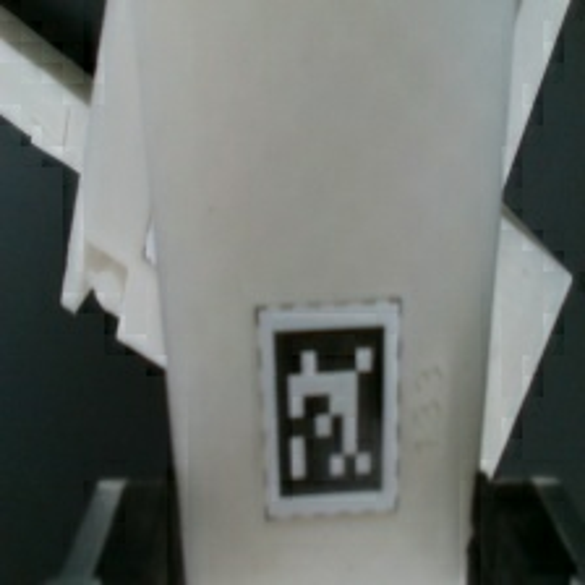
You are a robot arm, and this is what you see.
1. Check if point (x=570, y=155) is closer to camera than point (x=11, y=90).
No
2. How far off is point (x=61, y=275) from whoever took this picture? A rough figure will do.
24 centimeters
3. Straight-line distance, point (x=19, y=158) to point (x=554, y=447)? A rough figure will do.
33 centimeters
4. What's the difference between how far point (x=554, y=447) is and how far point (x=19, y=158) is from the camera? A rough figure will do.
4 centimeters
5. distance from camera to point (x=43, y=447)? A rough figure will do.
26 centimeters
